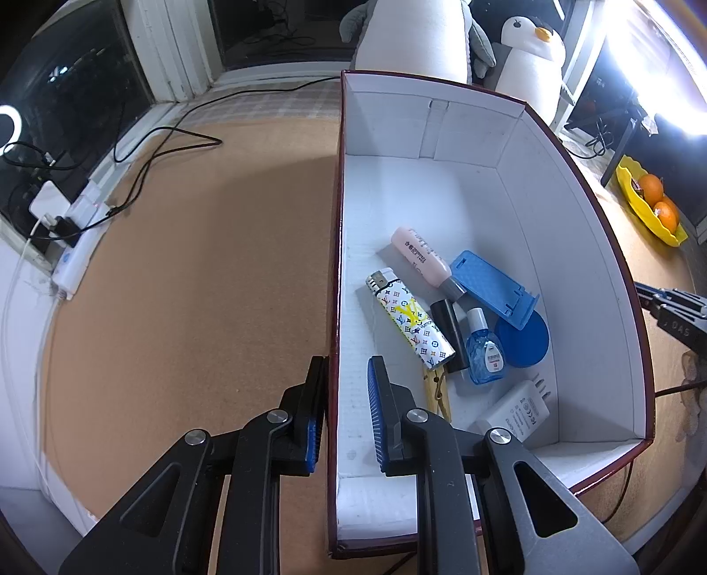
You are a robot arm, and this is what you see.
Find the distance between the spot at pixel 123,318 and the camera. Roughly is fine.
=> 0.20 meters
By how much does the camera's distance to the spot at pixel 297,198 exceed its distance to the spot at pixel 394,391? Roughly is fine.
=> 0.15 meters
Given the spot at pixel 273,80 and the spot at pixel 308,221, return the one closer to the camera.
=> the spot at pixel 308,221
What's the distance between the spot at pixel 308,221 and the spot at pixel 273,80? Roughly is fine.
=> 0.38 meters
